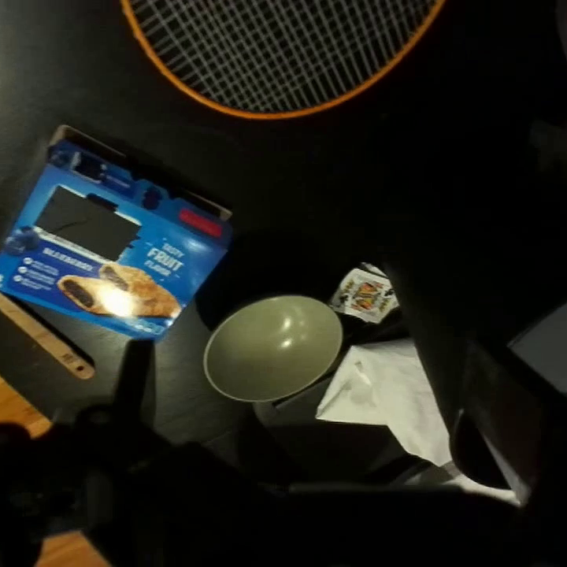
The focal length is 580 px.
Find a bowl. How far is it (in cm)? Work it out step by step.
Position in the image: (272, 349)
Edges: (205, 371), (340, 326)
Span in pixels = sqrt((340 - 205)^2 + (371 - 326)^2) = 142 px
Physical span: about 16.8 cm
Depth = focal length * physical span / span in pixels = 580 * 16.8 / 142 = 68.6 cm
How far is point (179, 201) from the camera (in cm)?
56.5
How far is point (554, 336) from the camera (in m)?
0.390
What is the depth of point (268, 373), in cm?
72.8
